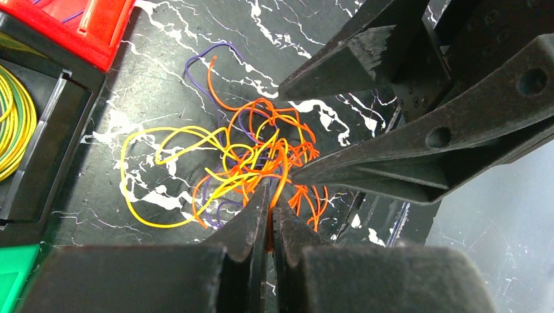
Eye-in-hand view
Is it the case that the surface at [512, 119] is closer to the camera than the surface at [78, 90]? yes
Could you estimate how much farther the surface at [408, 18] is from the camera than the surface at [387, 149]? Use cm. Around 2.1 cm deeper.
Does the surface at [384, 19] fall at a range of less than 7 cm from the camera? no
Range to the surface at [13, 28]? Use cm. Close to 14.3 cm.
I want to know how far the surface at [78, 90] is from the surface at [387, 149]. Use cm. Estimated: 19.0 cm.
